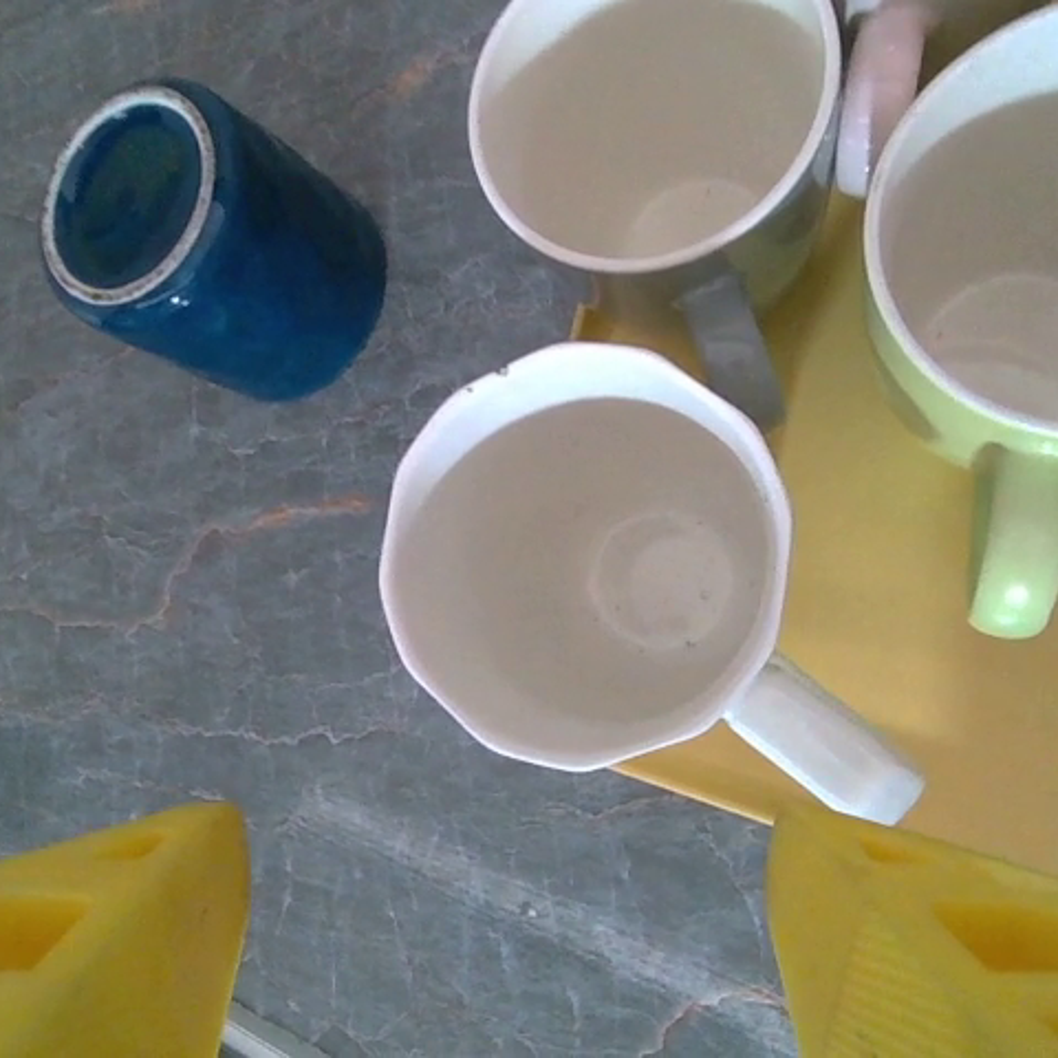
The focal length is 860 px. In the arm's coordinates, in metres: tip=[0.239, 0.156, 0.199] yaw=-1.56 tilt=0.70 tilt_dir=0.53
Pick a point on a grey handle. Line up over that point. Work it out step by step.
Grey handle: pixel (732, 349)
Spot straight below the gripper: (660, 760)
Error right in the picture ~ 0.012 m
Error up in the picture ~ 0.086 m
Picture right, in the arm's axes = (cos(yaw), sin(yaw)) = (cos(-1.56), sin(-1.56)) = (0.011, -1.000)
Picture up, in the arm's axes = (-sin(yaw), cos(yaw)) = (1.000, 0.011)
Move = error right * picture right + error up * picture up = 0.012 * (0.011, -1.000) + 0.086 * (1.000, 0.011) = (0.086, -0.011) m
Target = tip + move = (0.239, 0.156) + (0.086, -0.011) = (0.325, 0.145) m
Length of the move = sqrt(0.086**2 + (-0.011)**2) = 0.087 m
Lined up already (within 0.02 m)? 0.087 >= 0.02, so no
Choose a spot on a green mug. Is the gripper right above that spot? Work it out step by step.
Green mug: pixel (1037, 287)
Spot straight below the gripper: (660, 760)
Error right in the picture ~ 0.085 m
Error up in the picture ~ 0.118 m
Picture right, in the arm's axes = (cos(yaw), sin(yaw)) = (cos(-1.56), sin(-1.56)) = (0.011, -1.000)
Picture up, in the arm's axes = (-sin(yaw), cos(yaw)) = (1.000, 0.011)
Move = error right * picture right + error up * picture up = 0.085 * (0.011, -1.000) + 0.118 * (1.000, 0.011) = (0.119, -0.084) m
Target = tip + move = (0.239, 0.156) + (0.119, -0.084) = (0.358, 0.072) m
Length of the move = sqrt(0.119**2 + (-0.084)**2) = 0.146 m
Lined up (within 0.02 m)? 0.146 >= 0.02, so no
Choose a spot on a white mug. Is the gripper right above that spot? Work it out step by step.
White mug: pixel (587, 585)
Spot straight below the gripper: (660, 760)
Error right in the picture ~ -0.044 m
Error up in the picture ~ 0.038 m
Picture right, in the arm's axes = (cos(yaw), sin(yaw)) = (cos(-1.56), sin(-1.56)) = (0.011, -1.000)
Picture up, in the arm's axes = (-sin(yaw), cos(yaw)) = (1.000, 0.011)
Move = error right * picture right + error up * picture up = -0.044 * (0.011, -1.000) + 0.038 * (1.000, 0.011) = (0.038, 0.044) m
Target = tip + move = (0.239, 0.156) + (0.038, 0.044) = (0.277, 0.200) m
Length of the move = sqrt(0.038**2 + 0.044**2) = 0.058 m
Lined up (within 0.02 m)? 0.058 >= 0.02, so no
